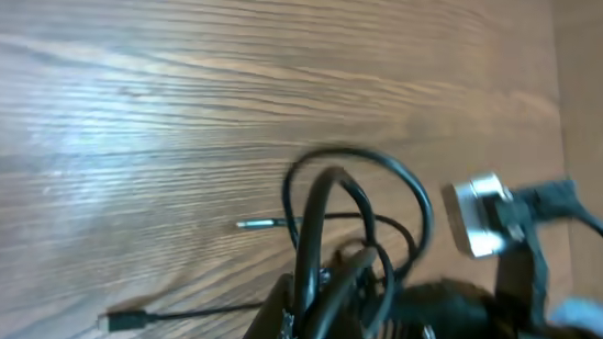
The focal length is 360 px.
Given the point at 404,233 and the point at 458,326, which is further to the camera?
the point at 404,233

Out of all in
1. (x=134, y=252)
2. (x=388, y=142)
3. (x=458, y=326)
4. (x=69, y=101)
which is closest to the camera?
(x=458, y=326)

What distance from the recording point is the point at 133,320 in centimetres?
24.9

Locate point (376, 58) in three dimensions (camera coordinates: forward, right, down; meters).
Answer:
(0.406, 0.086, -0.127)

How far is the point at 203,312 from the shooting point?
0.916 feet

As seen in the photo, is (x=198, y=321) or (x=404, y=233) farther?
(x=404, y=233)

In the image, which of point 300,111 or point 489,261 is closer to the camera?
point 300,111

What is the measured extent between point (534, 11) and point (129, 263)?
819 mm

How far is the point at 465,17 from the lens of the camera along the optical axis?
1.725 ft

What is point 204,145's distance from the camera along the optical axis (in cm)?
28.3

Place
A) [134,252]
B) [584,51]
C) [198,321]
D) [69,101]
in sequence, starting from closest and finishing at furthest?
1. [69,101]
2. [134,252]
3. [198,321]
4. [584,51]

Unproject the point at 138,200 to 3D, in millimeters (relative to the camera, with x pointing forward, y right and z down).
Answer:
(254, -115, 22)

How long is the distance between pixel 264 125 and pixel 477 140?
371 millimetres

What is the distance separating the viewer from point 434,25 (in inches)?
18.81

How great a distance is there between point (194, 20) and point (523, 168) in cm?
60.7

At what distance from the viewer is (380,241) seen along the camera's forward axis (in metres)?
0.40

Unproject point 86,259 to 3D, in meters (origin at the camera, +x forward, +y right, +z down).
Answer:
(0.234, -0.140, 0.058)

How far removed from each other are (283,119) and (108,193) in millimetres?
156

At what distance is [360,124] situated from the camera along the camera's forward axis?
38.7cm

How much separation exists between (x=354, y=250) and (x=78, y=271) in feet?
0.81

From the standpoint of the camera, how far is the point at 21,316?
0.21 meters

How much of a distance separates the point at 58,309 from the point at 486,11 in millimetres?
663

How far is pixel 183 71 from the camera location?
0.28m
